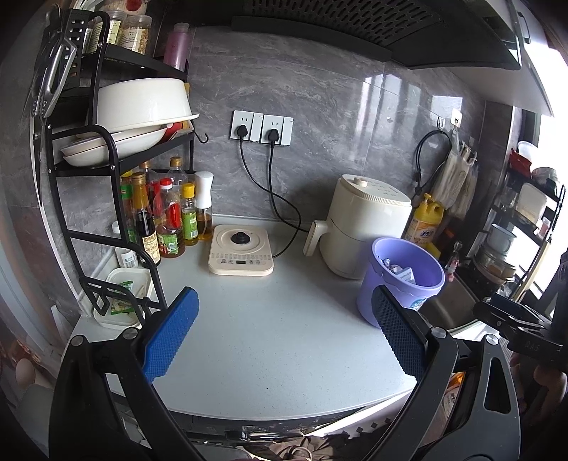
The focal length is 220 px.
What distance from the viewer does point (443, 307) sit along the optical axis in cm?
68.9

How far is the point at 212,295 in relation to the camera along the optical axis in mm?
475

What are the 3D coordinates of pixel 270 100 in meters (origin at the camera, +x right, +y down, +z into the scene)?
(-0.037, -0.363, 0.550)

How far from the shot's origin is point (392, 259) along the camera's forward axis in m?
0.525

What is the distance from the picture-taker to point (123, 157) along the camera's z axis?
9.57 inches

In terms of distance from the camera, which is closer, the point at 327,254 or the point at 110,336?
the point at 110,336

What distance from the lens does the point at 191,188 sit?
54.6 cm

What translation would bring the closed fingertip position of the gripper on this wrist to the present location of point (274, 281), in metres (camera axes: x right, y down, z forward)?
(-0.024, 0.104, 0.426)

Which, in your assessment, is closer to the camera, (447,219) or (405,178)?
(405,178)

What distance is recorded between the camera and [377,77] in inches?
20.72

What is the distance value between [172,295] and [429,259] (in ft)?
2.071

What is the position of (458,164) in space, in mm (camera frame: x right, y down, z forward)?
(677, -245, 620)

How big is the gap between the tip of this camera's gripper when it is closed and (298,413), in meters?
0.309

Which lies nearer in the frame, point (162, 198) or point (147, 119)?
point (147, 119)

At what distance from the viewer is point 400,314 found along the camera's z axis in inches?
3.18

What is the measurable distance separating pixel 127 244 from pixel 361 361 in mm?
480

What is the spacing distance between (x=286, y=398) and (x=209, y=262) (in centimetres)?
37.2

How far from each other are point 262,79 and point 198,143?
10.48 inches

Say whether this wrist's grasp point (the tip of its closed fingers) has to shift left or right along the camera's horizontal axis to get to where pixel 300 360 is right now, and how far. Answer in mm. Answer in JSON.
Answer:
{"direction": "right", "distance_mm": 34}

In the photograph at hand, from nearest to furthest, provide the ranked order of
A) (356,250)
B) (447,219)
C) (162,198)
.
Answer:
(162,198) < (356,250) < (447,219)

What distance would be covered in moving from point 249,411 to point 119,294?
318 millimetres

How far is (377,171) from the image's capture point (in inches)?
27.33

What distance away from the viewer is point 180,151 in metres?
0.581

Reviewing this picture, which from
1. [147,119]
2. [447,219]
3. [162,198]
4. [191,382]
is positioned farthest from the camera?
[447,219]

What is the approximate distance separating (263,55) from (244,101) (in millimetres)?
153

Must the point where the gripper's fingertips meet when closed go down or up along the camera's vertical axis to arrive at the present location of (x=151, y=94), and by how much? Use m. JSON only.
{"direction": "up", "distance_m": 0.222}

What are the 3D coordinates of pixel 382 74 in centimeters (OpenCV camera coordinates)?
(31.8, -49.2, 52.0)
